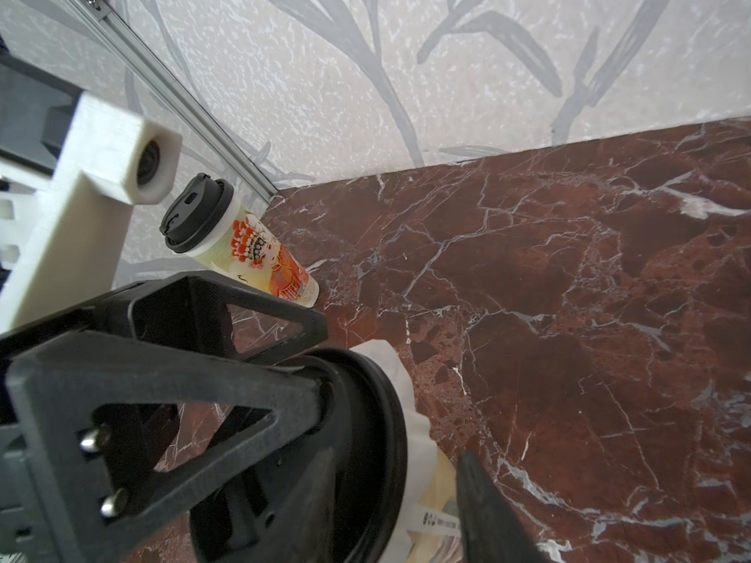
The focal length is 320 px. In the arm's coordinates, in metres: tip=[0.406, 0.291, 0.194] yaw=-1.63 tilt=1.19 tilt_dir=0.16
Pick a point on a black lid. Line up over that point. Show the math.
Black lid: at (195, 212)
Where the gripper would land: (518, 516)
Offset right in the image ≈ -0.220 m
Offset up in the image ≈ 0.225 m
Image right, in the arm's axes = (cos(yaw), sin(yaw)) = (cos(-1.63), sin(-1.63)) = (-0.059, -0.998)
Image up, in the arm's axes = (-sin(yaw), cos(yaw)) = (0.998, -0.059)
Move = offset right × image right + offset up × image up = -0.220 × (-0.059, -0.998) + 0.225 × (0.998, -0.059) = (0.238, 0.206) m
Target = tip + move = (0.406, 0.291) + (0.238, 0.206) = (0.644, 0.497) m
Length of the move = √(0.238² + 0.206²) = 0.315 m
Lined up already (within 0.02 m)? 0.315 ≥ 0.02, so no
